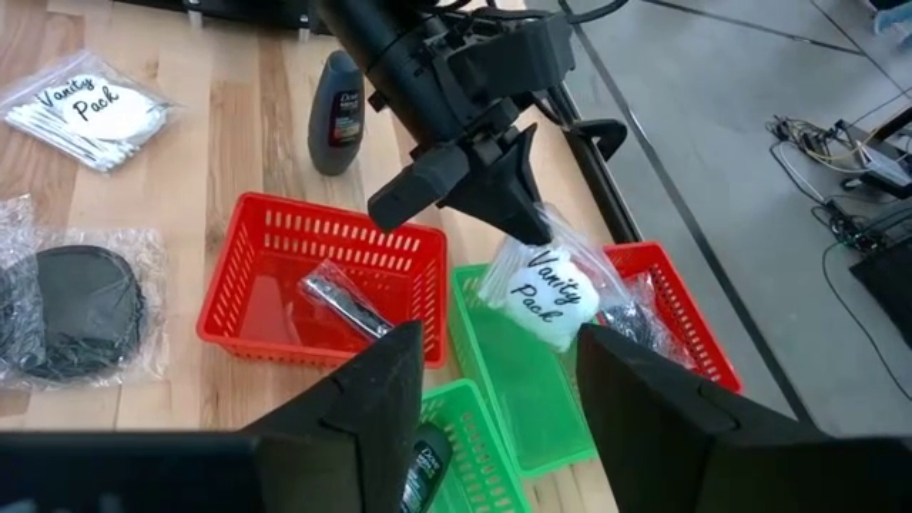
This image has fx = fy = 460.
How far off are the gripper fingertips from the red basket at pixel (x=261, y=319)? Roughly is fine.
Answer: 11 inches
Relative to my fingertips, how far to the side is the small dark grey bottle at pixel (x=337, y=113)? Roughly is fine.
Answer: left: 4 inches
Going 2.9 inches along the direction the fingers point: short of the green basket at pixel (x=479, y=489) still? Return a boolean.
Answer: true
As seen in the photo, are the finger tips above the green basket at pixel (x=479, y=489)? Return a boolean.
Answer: true
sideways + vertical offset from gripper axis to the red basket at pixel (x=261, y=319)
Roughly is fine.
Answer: left: 6 inches and down: 4 inches
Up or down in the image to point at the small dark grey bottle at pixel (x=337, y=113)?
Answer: up
